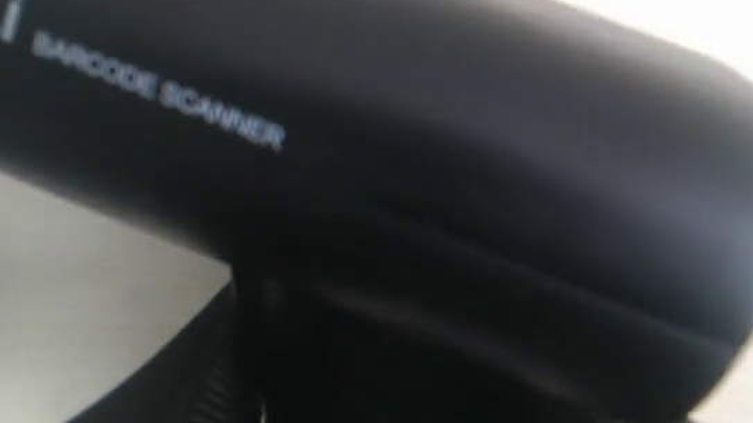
Query: Fingertips to the black barcode scanner: how far? Tell me briefly.
Result: About 6 cm from the black barcode scanner.
